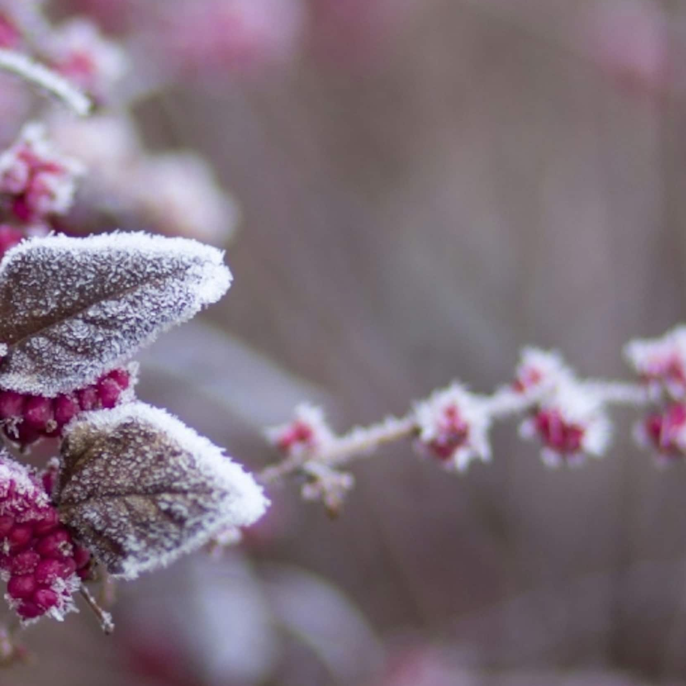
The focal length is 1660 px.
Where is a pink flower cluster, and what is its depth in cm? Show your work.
Location: (671, 394)
Edge pixels: (667, 333), (678, 458)
Apparent span = sqrt((678 - 667)^2 + (458 - 333)^2) = 125 px
Physical span: about 1.5 cm
Distance = focal length * physical span / apparent span = 1660 * 1.5 / 125 = 19.9 cm
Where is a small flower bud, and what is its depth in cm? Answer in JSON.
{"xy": [454, 427], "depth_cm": 18.1}
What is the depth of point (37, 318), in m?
0.161
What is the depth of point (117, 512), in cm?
15.9
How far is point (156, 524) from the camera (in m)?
0.158
